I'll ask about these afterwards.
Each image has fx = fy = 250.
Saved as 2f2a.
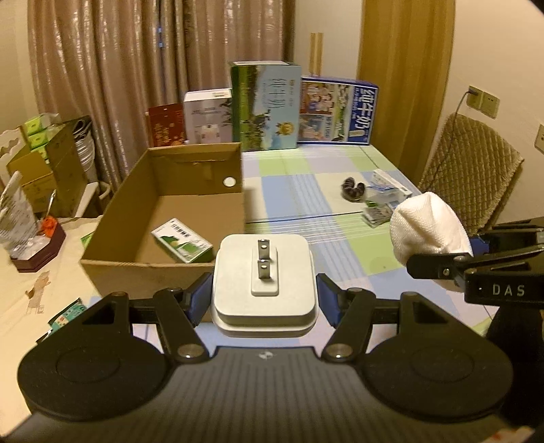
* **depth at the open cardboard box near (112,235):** 34.9 cm.
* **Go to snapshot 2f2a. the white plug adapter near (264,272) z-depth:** 13.0 cm.
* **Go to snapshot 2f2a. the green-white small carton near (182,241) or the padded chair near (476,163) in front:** The green-white small carton.
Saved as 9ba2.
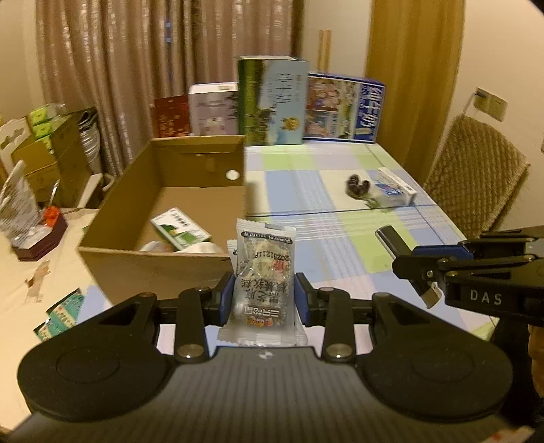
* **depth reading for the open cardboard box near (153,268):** 27.1 cm.
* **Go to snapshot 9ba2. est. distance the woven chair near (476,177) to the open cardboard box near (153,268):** 111.5 cm.
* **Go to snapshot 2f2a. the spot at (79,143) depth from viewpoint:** 116.1 cm.
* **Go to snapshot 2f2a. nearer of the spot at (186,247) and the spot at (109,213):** The spot at (109,213).
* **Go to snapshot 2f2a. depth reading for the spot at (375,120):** 91.9 cm.
